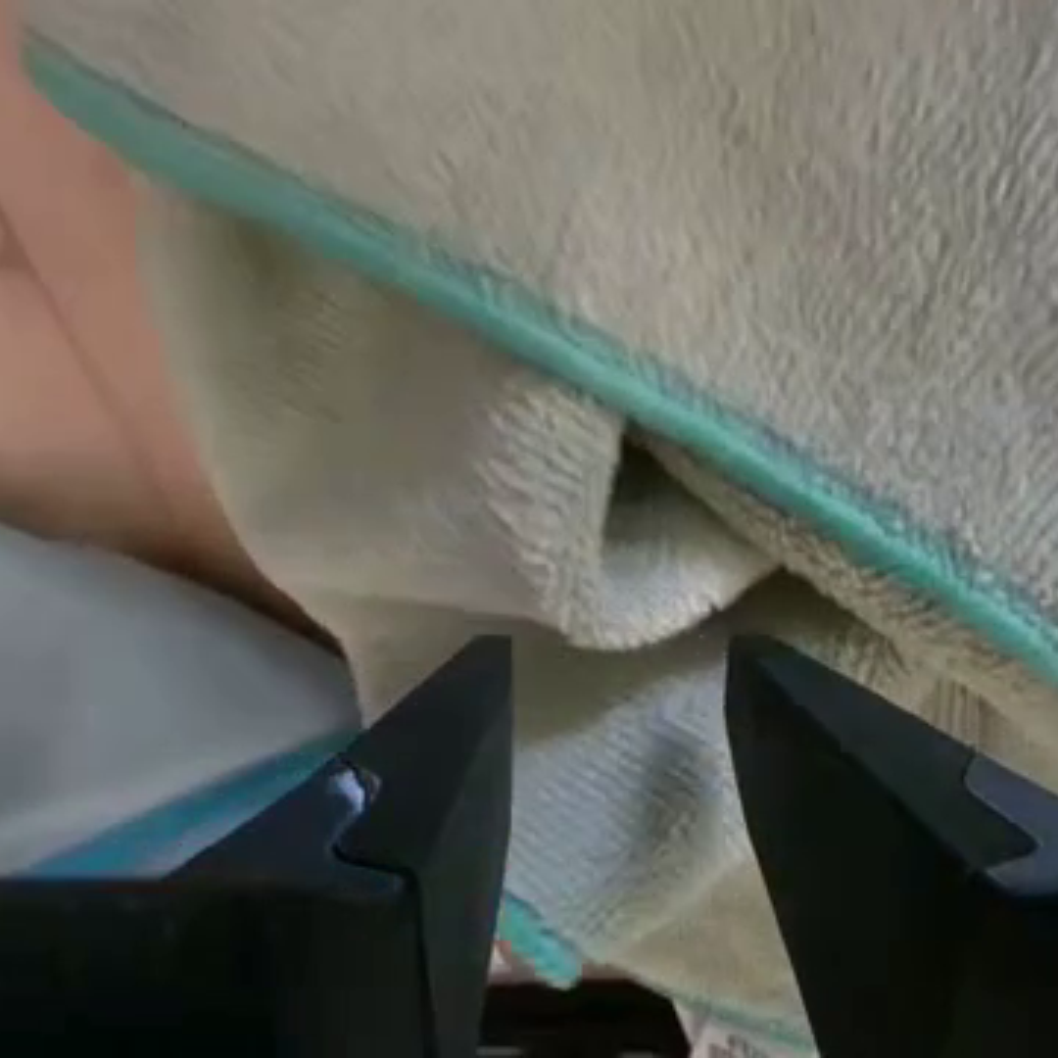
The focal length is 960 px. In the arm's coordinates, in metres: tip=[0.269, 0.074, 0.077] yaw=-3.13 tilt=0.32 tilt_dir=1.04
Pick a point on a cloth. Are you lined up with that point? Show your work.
Cloth: pixel (724, 312)
Where the gripper would land: (652, 651)
Offset right in the image ≈ 0.004 m
Offset up in the image ≈ 0.038 m
Image right, in the arm's axes = (cos(yaw), sin(yaw)) = (cos(-3.13), sin(-3.13)) = (-1.000, -0.012)
Image up, in the arm's axes = (-sin(yaw), cos(yaw)) = (0.012, -1.000)
Move = offset right × image right + offset up × image up = 0.004 × (-1.000, -0.012) + 0.038 × (0.012, -1.000) = (-0.004, -0.038) m
Target = tip + move = (0.269, 0.074) + (-0.004, -0.038) = (0.265, 0.036) m
Length of the move = √((-0.004)² + (-0.038)²) = 0.038 m
Lined up (within 0.02 m)? 0.038 ≥ 0.02, so no
